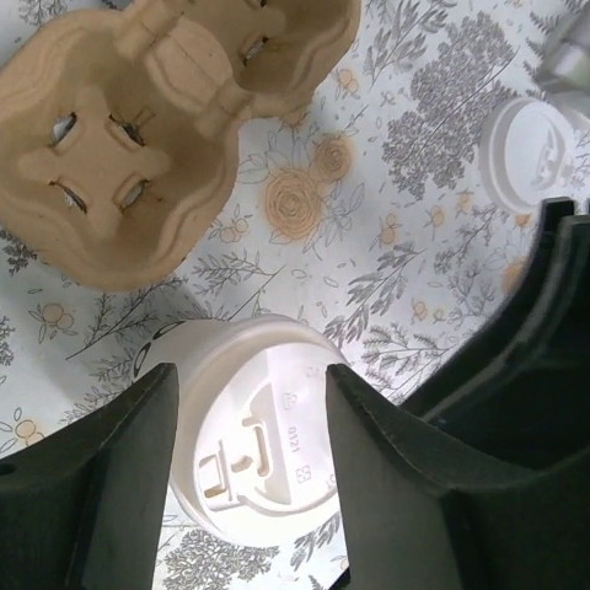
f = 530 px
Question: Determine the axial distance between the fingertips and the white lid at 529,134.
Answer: 26.8 cm.

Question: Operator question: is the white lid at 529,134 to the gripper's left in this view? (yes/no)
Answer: No.

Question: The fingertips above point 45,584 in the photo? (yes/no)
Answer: Yes.

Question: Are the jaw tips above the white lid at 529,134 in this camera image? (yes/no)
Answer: No.

